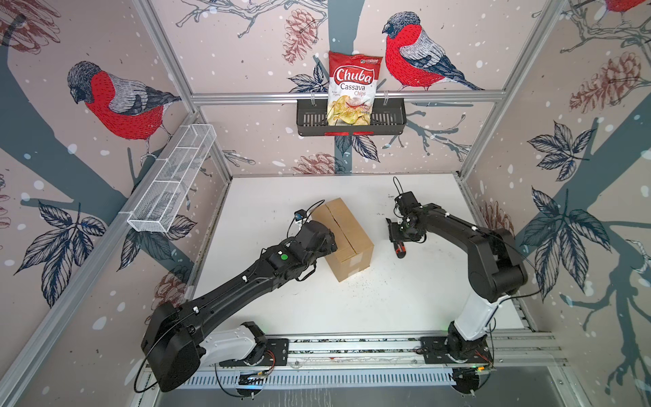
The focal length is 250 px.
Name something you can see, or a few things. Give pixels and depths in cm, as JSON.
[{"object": "Chuba cassava chips bag", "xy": [345, 109], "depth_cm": 89.0}, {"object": "aluminium base rail", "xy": [357, 352], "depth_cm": 75.6}]
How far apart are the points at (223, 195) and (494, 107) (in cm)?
126.5
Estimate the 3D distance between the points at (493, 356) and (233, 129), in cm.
124.5
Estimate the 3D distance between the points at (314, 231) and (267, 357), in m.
0.452
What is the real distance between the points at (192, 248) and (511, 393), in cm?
115.8
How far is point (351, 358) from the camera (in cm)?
73.9
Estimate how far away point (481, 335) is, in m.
0.639
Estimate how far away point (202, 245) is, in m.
1.044
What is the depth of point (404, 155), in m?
1.205
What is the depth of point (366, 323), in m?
0.823
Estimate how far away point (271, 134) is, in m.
1.097
